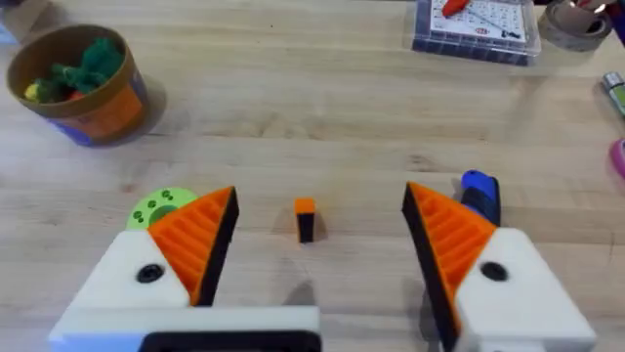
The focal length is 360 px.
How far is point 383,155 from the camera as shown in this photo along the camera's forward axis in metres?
0.486

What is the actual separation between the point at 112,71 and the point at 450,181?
17.88 inches

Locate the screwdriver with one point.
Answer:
[455,7]

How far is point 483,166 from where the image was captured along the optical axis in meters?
0.481

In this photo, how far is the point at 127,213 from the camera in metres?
0.437

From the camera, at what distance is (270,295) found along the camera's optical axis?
393 mm

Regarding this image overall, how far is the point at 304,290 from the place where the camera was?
39.6 cm

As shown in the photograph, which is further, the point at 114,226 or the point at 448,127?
the point at 448,127

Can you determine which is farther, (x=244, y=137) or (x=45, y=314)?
(x=244, y=137)

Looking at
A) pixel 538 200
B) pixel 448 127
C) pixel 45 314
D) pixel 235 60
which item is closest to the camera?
pixel 45 314

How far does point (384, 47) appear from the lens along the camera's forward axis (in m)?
0.591

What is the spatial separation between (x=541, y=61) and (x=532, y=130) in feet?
0.497

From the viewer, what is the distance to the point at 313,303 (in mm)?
390

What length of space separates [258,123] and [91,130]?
0.689 feet

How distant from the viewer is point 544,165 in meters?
0.483

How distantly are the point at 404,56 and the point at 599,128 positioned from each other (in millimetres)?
301

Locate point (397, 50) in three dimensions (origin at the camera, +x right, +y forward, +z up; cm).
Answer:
(13.3, 58.9, 19.8)

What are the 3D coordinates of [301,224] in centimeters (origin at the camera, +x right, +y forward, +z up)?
(-1.6, 37.0, -5.6)
